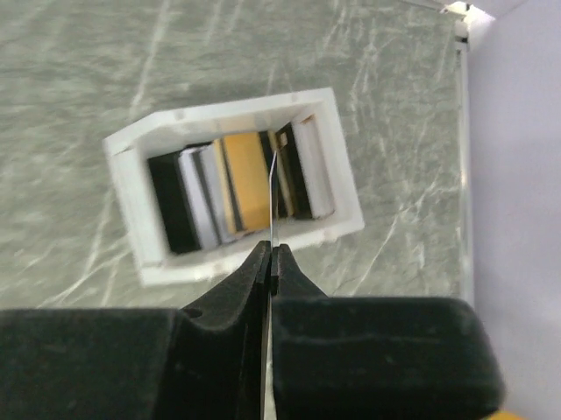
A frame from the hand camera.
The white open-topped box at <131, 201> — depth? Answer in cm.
26.6 centimetres
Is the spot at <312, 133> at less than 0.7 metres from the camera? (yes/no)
Yes
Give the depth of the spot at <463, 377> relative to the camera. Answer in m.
0.029 metres
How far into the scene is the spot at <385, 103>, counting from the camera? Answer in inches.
15.5 inches
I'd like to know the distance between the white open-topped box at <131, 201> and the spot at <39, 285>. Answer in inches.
4.1 inches
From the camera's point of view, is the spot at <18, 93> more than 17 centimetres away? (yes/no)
Yes
